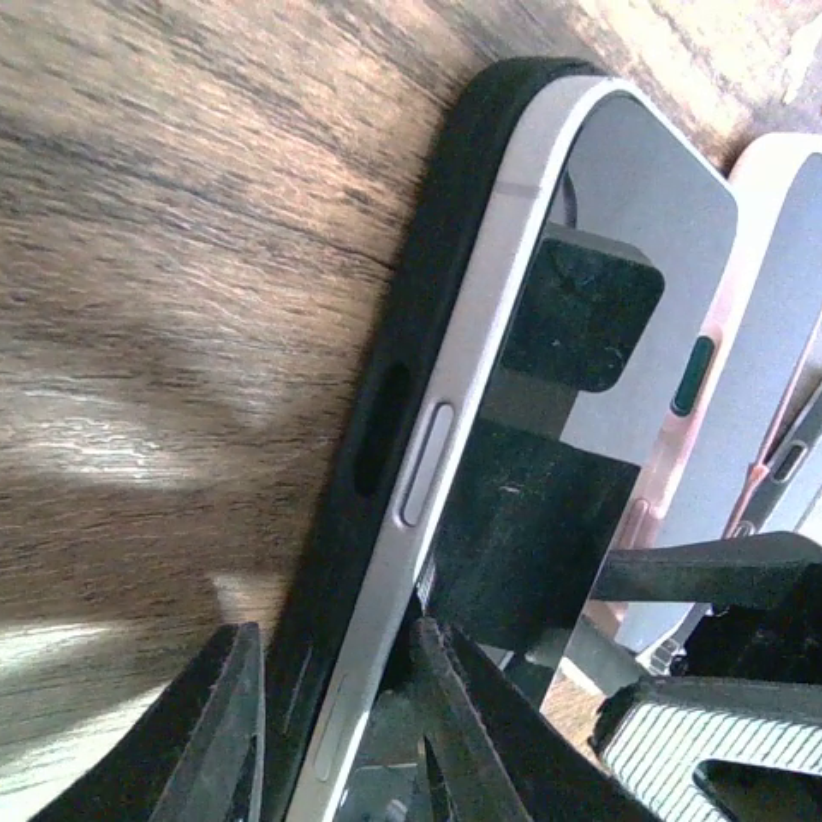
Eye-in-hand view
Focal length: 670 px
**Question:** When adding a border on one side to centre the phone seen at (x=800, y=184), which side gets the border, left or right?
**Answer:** right

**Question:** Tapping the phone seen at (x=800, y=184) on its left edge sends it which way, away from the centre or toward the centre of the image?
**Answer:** away from the centre

